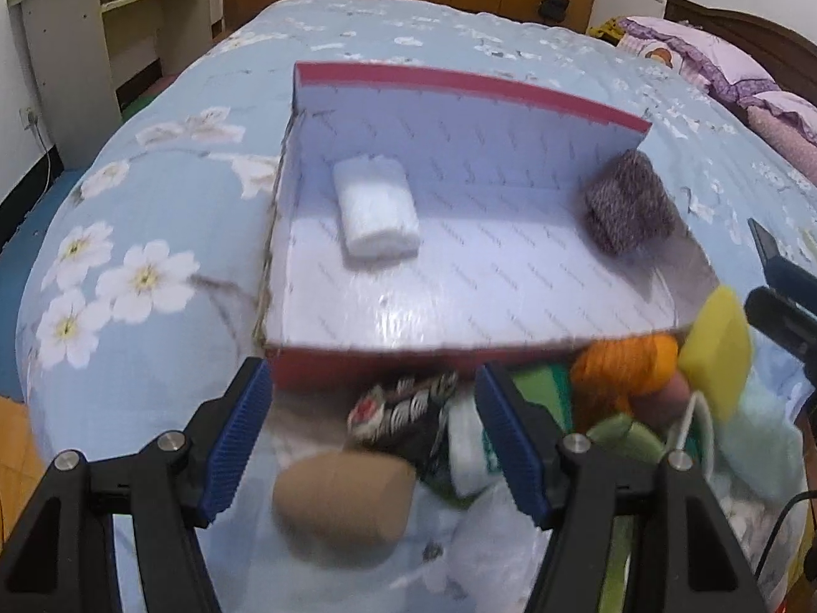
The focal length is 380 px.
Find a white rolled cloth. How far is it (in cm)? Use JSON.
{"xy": [378, 215], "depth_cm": 22.3}
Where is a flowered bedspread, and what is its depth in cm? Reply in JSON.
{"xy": [138, 277], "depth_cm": 19.9}
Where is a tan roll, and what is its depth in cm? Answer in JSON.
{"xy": [340, 492], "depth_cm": 11.7}
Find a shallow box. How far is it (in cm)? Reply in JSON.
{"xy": [449, 277], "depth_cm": 22.4}
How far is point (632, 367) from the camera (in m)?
0.12
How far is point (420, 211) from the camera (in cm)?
25.9
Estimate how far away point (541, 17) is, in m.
2.29
